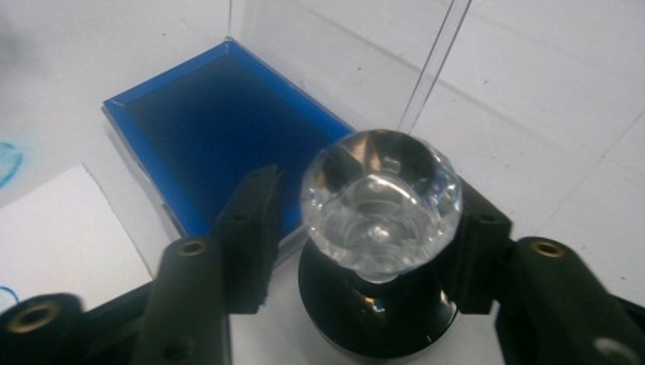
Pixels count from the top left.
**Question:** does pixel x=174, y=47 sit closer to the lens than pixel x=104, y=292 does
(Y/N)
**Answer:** N

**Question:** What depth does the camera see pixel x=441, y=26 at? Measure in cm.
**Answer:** The camera is 22.6 cm from pixel x=441, y=26.

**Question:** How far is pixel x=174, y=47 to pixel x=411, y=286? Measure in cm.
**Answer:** About 23.2 cm.

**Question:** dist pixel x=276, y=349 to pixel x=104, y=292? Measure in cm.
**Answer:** Estimated: 7.6 cm.

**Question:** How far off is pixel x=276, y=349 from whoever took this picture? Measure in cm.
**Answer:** It's about 11.6 cm away.

